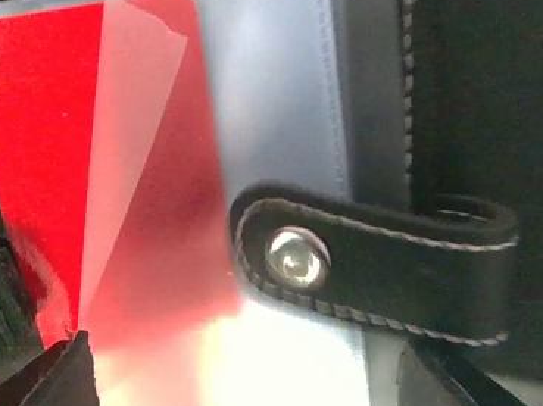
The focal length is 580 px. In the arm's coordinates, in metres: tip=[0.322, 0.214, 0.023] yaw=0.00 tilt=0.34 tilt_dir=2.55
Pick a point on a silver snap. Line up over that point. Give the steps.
Silver snap: at (297, 255)
Where the gripper would land: (264, 334)
Offset right in the image ≈ 0.008 m
Offset up in the image ≈ 0.022 m
Image right, in the arm's axes = (cos(yaw), sin(yaw)) = (cos(0.00), sin(0.00)) = (1.000, 0.000)
Image up, in the arm's axes = (-sin(yaw), cos(yaw)) = (0.000, 1.000)
Move = offset right * image right + offset up * image up = 0.008 * (1.000, 0.000) + 0.022 * (0.000, 1.000) = (0.008, 0.022) m
Goal = tip + move = (0.322, 0.214) + (0.008, 0.022) = (0.330, 0.236) m
Length of the move = sqrt(0.008^2 + 0.022^2) = 0.023 m
Lined up before the move (within 0.02 m)? 0.023 >= 0.02, so no
